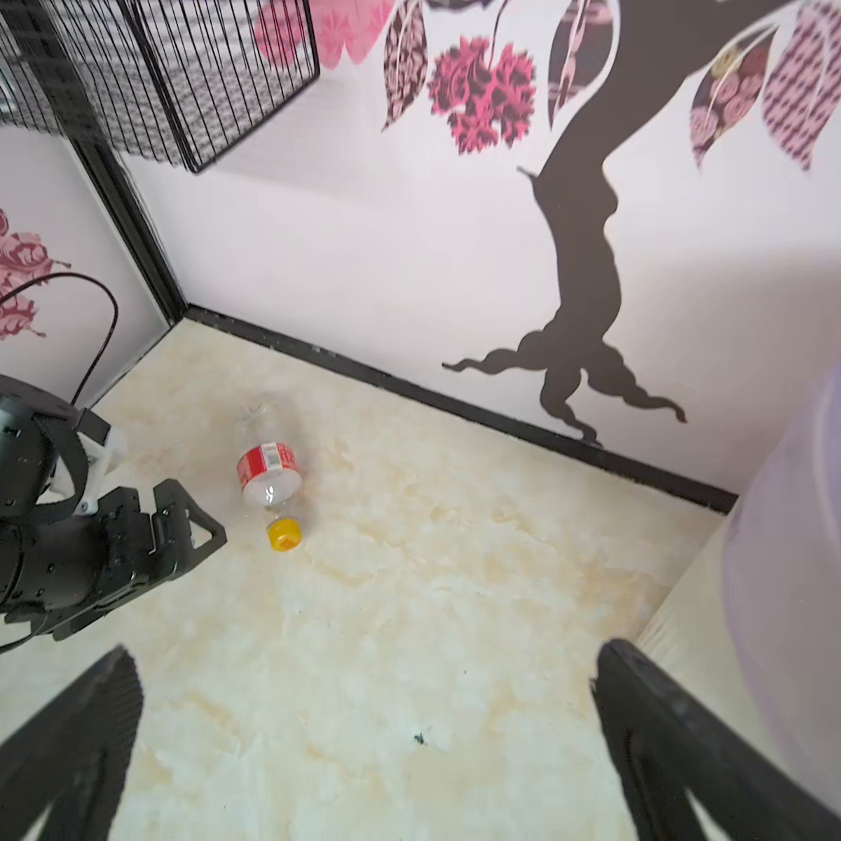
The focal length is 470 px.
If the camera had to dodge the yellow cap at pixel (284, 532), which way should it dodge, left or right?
right

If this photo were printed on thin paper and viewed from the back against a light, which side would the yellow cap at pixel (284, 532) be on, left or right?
right

